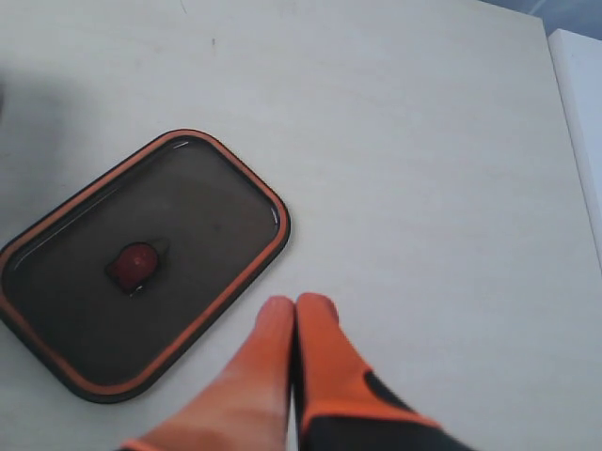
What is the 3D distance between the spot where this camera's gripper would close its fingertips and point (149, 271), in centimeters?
26.9

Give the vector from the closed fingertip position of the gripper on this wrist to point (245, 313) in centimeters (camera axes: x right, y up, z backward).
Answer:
(-4.4, -5.5, -25.8)

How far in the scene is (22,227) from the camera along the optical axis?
1.184 feet

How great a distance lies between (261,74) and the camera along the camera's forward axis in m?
0.480

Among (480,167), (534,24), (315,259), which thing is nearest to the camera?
(315,259)

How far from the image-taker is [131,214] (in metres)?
0.385

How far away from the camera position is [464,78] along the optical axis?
0.557m

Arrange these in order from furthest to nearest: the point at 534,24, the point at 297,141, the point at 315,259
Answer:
the point at 534,24 → the point at 297,141 → the point at 315,259

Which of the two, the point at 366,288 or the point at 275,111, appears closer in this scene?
the point at 366,288

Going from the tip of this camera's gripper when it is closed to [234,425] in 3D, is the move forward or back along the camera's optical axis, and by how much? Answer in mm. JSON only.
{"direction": "back", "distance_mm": 56}

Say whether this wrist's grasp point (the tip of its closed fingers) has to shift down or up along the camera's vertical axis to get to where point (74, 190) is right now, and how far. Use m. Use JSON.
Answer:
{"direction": "up", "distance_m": 0.045}

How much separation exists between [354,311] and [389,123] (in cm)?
21.0

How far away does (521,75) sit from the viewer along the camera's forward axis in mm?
586

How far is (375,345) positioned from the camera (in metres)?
0.398

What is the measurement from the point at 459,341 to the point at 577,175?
267 millimetres

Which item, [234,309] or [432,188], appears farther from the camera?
[432,188]

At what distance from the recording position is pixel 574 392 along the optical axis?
432 millimetres

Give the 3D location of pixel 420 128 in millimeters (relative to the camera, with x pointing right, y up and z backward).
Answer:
(133, 86, -508)

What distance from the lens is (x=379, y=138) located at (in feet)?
1.598

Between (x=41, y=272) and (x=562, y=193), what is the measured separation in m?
0.523

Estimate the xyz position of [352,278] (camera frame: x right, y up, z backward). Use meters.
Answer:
(0.048, -0.065, -0.416)

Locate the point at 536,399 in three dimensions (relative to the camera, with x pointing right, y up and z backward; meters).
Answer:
(0.212, -0.173, -0.419)

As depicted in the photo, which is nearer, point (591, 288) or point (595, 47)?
point (591, 288)

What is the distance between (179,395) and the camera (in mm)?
342

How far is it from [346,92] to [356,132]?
50mm

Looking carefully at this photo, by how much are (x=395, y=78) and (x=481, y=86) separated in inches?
4.45

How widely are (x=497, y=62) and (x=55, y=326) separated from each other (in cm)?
55.7
